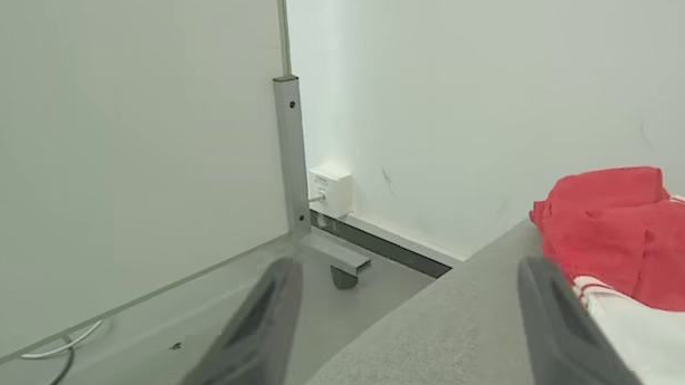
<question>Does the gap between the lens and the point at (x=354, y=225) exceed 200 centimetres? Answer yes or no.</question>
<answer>No</answer>
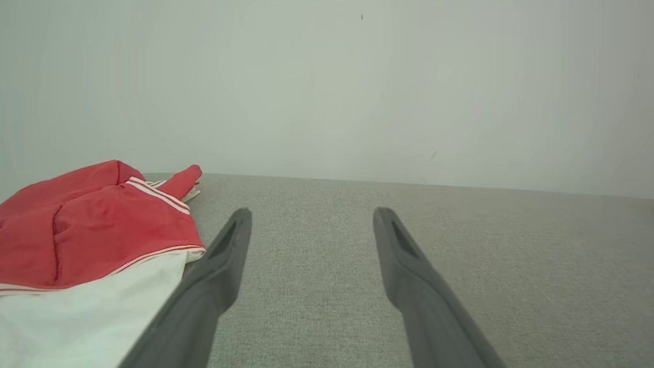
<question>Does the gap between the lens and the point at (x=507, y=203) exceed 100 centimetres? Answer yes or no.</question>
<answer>No</answer>
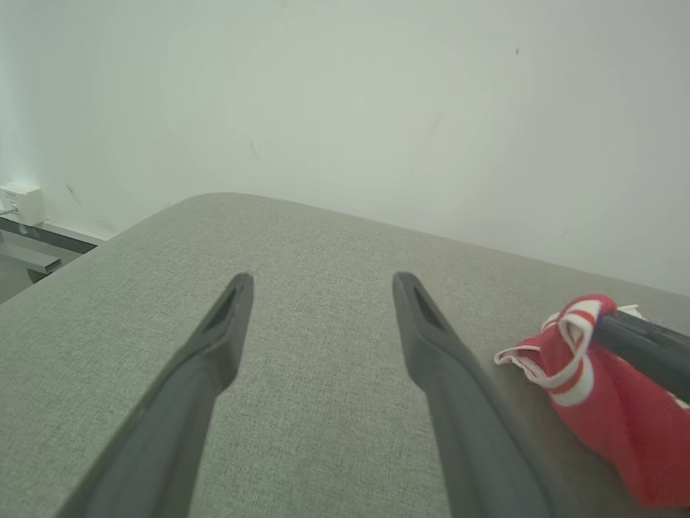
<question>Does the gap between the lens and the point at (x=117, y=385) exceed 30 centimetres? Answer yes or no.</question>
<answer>No</answer>
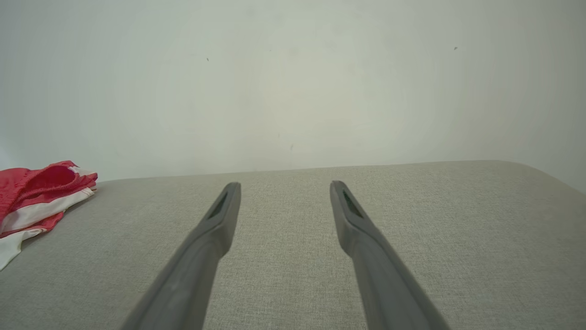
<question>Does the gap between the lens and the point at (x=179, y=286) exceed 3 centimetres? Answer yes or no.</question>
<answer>Yes</answer>
